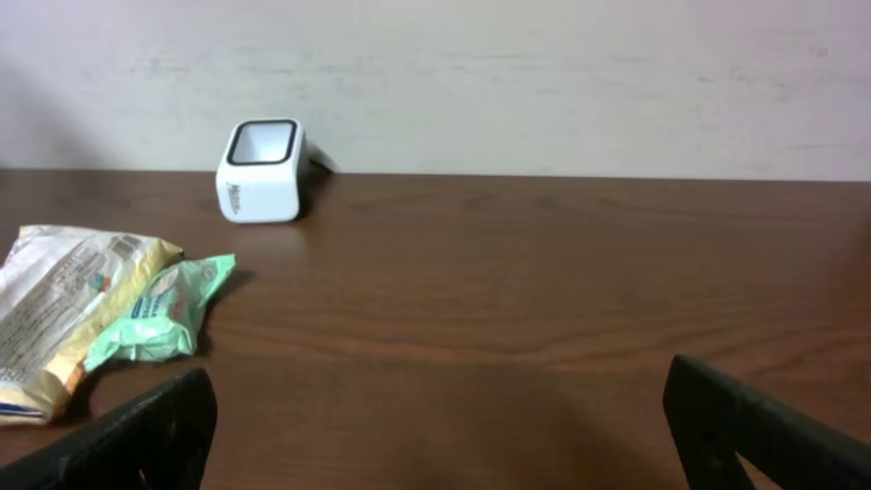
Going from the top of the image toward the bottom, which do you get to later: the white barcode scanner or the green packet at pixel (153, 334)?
the green packet
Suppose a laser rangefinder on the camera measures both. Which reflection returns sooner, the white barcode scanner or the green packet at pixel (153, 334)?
the green packet
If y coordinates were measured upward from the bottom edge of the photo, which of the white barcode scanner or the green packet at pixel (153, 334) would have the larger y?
the white barcode scanner
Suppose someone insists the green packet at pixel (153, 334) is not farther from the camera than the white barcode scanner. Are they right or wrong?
right
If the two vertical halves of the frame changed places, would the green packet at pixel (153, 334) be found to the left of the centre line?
no
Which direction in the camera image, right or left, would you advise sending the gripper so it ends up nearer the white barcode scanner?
left
